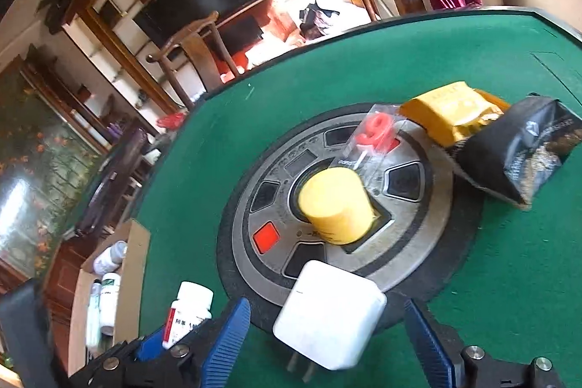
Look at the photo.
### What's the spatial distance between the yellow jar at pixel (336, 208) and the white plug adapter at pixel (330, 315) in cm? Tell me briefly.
Looks like 6 centimeters.

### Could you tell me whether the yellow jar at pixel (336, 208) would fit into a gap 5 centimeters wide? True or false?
True.

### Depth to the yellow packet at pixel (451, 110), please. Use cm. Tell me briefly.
Estimated at 16 centimeters.

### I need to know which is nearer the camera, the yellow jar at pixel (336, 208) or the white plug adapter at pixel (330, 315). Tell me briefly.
It looks like the white plug adapter is nearer.

